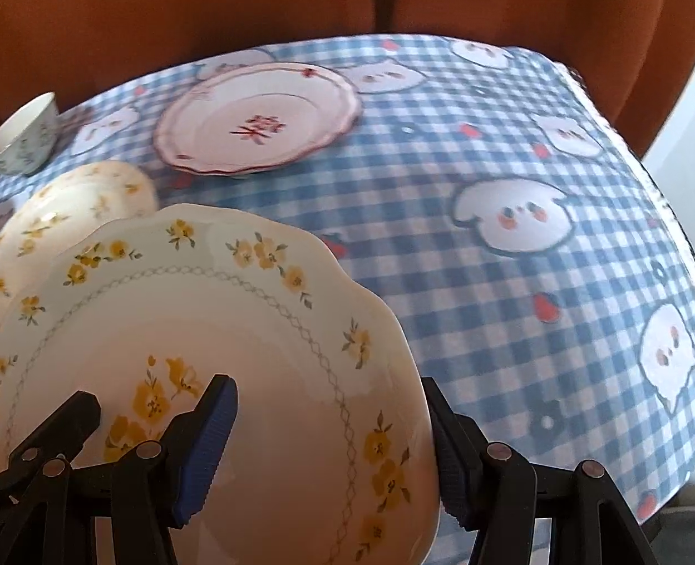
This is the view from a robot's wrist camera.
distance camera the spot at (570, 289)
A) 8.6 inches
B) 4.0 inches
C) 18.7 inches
A
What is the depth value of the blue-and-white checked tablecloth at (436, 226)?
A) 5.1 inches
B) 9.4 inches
B
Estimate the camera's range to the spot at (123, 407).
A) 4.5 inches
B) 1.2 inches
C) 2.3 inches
A
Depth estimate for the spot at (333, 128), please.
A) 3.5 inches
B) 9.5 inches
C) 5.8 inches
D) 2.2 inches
B
